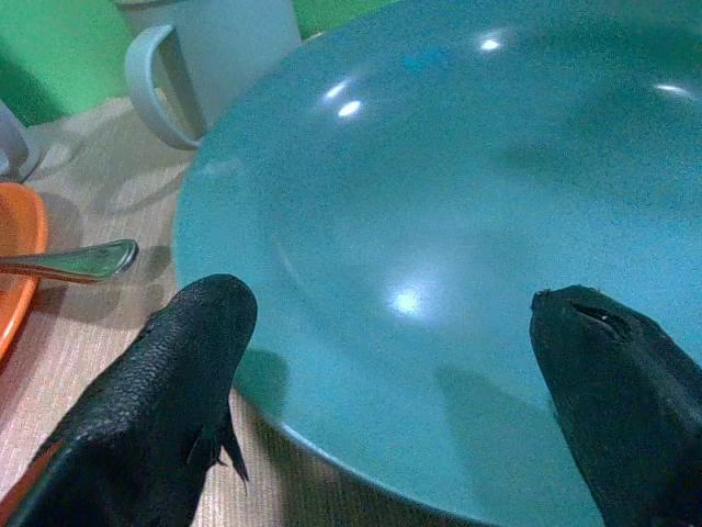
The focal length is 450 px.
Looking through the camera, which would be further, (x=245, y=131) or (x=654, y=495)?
(x=245, y=131)

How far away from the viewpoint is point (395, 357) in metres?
0.120

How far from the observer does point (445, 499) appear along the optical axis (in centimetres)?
8.0

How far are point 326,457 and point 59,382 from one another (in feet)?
0.382

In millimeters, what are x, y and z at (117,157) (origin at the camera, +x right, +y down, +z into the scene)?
(-129, -57, 243)

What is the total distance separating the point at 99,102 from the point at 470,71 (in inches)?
9.49

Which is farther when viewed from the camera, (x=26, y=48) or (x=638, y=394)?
(x=26, y=48)

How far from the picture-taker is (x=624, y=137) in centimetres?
15.7

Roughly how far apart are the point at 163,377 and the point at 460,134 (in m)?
0.151

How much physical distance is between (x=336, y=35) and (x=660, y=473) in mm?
198

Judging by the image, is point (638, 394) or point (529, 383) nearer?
point (638, 394)

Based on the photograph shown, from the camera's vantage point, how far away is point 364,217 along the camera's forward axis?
162 millimetres

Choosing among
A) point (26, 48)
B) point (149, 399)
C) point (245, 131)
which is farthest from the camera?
point (26, 48)

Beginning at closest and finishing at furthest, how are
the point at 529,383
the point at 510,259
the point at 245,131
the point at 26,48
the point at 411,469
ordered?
the point at 411,469 → the point at 529,383 → the point at 510,259 → the point at 245,131 → the point at 26,48

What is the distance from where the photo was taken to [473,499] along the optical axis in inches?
3.14

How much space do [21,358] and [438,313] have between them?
0.152 metres

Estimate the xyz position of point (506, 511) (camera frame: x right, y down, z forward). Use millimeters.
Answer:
(26, 43, 77)

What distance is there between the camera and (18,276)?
6.76 inches

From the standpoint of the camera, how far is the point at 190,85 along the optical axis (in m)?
0.192

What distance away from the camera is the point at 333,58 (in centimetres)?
19.8

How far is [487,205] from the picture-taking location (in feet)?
0.503

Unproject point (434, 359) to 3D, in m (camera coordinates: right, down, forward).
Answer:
(0.022, 0.026, 0.120)
